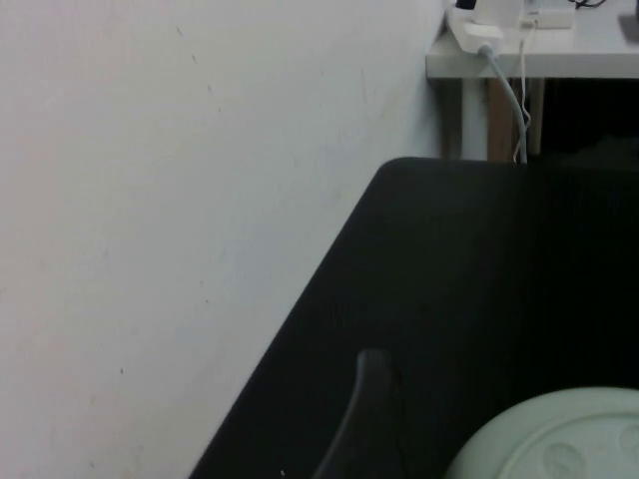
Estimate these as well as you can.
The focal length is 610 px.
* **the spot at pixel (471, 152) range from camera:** 41 inches.
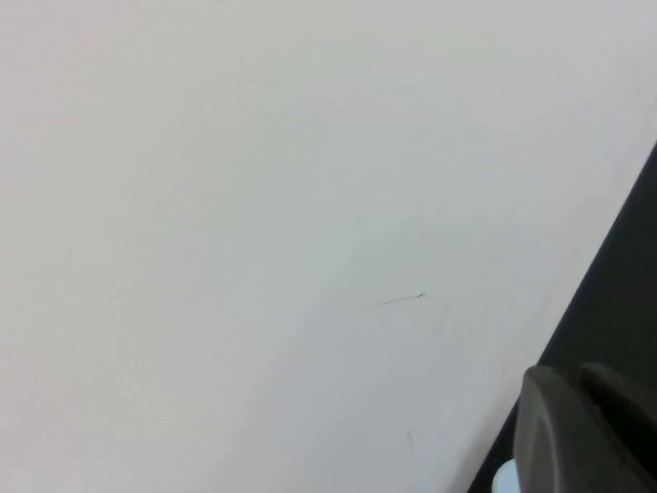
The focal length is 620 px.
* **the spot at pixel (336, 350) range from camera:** 23 inches.
